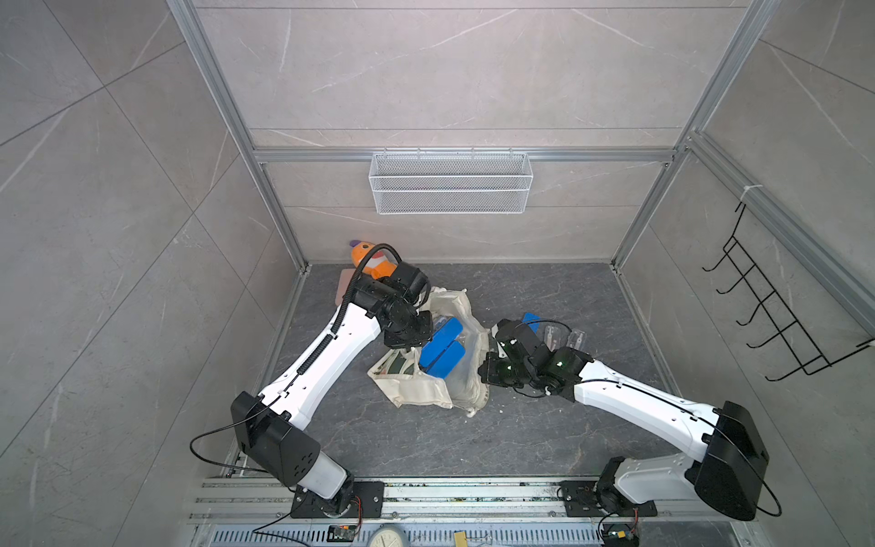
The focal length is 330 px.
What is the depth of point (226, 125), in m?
0.849
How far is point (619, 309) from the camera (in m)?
1.110
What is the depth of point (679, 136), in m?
0.910
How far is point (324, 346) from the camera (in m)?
0.470
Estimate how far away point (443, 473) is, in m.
0.789
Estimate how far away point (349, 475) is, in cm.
65.5
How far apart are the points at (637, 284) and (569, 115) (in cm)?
65.1
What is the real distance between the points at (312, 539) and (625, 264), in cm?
127.1
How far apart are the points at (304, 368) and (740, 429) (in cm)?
57.4
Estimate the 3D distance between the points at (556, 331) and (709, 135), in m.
0.649
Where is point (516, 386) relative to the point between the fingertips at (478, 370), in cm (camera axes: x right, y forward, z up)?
7.5, -7.5, -1.6
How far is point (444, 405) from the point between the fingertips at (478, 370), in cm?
12.6
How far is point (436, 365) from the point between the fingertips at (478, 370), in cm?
14.5
